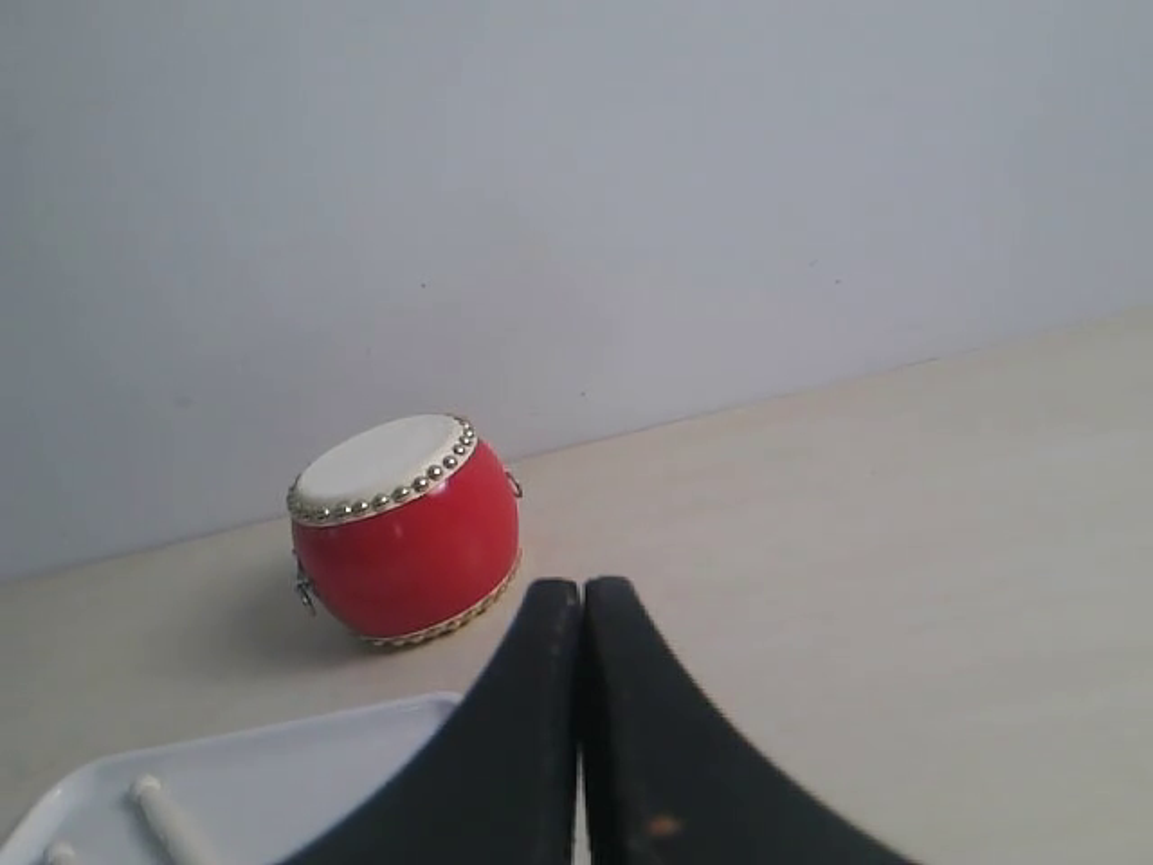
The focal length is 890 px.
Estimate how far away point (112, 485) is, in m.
0.763
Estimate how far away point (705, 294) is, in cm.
64.3
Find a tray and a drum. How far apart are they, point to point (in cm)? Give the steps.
Tray: at (258, 792), depth ≈ 45.0 cm
Drum: at (406, 527), depth ≈ 48.5 cm
Gap in the image plane ≈ 14.4 cm
Depth gap = 48.5 - 45.0 = 3.5 cm
Distance = sqrt(gap in the image plane^2 + depth gap^2) = sqrt(14.4^2 + 3.5^2) = 14.8 cm
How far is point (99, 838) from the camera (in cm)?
45.5
